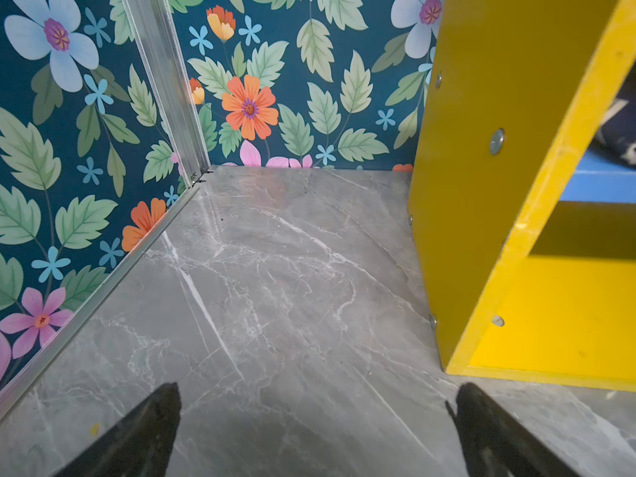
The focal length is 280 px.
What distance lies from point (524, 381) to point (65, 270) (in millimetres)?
424

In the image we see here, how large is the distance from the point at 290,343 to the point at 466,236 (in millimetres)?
142

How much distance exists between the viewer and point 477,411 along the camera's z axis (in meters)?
0.082

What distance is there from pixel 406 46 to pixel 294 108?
0.560 feet

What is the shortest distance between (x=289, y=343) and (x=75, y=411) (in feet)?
0.473

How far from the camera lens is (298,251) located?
0.295 meters

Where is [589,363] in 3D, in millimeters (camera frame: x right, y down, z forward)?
(179, 77, 184)

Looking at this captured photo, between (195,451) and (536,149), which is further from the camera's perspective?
(195,451)

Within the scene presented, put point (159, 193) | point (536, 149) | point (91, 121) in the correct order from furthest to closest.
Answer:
point (159, 193) > point (91, 121) > point (536, 149)

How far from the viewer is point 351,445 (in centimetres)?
16.6

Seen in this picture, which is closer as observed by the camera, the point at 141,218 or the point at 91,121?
the point at 91,121

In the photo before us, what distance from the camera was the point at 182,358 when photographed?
0.693 ft

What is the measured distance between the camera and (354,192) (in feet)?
1.247

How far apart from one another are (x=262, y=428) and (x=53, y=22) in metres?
0.394

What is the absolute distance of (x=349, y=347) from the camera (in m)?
0.212

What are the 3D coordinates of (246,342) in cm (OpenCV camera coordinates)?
(-5.5, 7.5, 21.9)

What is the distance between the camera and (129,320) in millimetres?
238

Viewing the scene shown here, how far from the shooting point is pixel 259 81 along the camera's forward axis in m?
0.412

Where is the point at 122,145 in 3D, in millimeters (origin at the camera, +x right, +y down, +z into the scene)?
(-251, -111, 365)

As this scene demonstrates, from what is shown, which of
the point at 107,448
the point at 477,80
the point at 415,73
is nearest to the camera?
the point at 107,448

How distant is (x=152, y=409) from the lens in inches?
3.07

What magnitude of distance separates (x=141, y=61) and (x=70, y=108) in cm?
13.2

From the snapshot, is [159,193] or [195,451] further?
[159,193]
